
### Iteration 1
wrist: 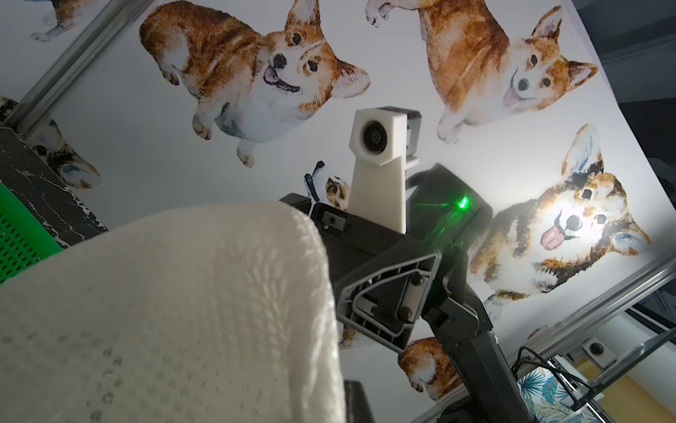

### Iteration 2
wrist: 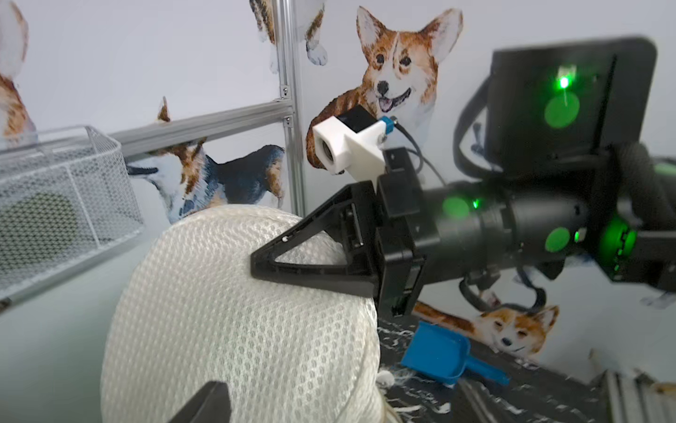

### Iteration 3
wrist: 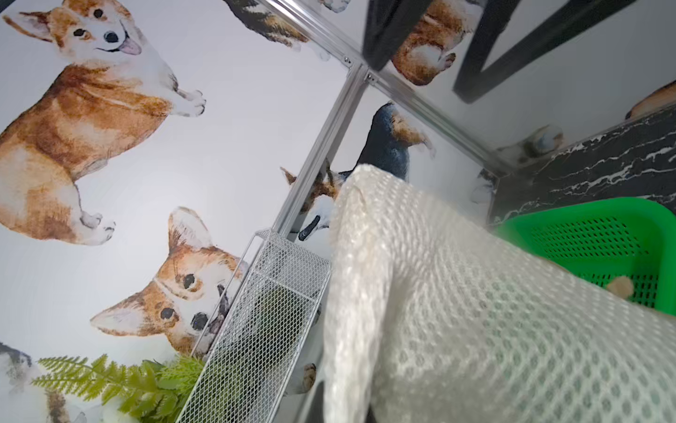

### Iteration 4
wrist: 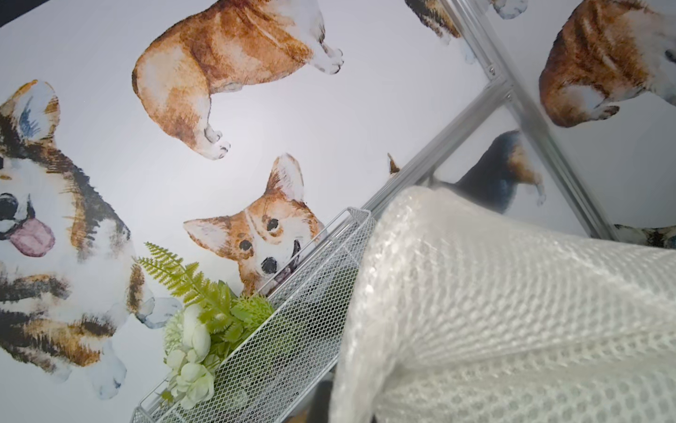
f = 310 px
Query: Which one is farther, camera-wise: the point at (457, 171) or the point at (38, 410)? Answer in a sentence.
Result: The point at (457, 171), it's more distant.
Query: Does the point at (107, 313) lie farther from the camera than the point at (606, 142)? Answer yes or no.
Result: no
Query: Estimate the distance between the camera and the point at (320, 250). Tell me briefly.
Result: Close to 50.5 centimeters.
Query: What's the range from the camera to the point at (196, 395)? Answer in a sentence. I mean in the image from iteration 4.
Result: It's about 32.6 centimeters away.
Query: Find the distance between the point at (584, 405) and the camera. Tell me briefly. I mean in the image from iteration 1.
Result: Approximately 52.9 centimeters.
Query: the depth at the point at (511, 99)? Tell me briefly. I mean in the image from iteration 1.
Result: Looks like 61.2 centimeters.
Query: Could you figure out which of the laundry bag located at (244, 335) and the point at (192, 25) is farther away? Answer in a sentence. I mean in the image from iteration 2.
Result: The point at (192, 25) is farther.
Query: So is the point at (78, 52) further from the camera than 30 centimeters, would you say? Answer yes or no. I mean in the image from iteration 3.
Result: yes
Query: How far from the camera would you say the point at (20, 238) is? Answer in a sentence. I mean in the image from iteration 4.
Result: It's roughly 42.3 centimeters from the lens.
